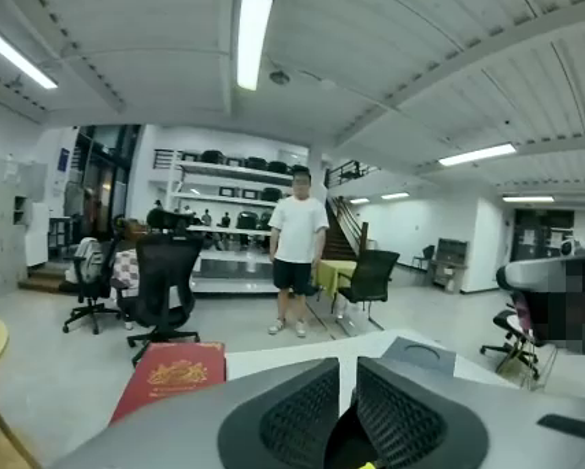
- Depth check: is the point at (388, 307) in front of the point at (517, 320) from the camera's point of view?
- No
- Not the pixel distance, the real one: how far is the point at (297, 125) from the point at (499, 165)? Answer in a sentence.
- I'd say 3.83 m.
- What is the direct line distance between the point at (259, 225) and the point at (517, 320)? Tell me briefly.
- approx 3.10 m
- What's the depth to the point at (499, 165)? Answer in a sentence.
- It's 2.58 m away.
